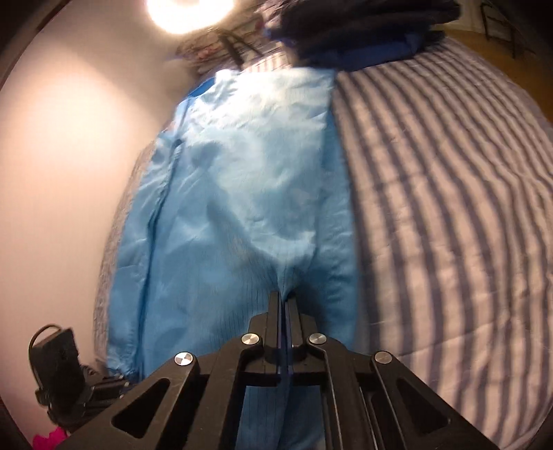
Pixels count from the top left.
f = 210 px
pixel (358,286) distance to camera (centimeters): 13.0
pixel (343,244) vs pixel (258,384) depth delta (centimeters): 7.7
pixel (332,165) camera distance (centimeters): 17.4
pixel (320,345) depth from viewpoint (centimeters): 7.4
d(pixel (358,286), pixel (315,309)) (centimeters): 3.2
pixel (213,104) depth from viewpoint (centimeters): 35.1
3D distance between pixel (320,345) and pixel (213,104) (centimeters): 44.3
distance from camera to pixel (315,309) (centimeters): 13.2
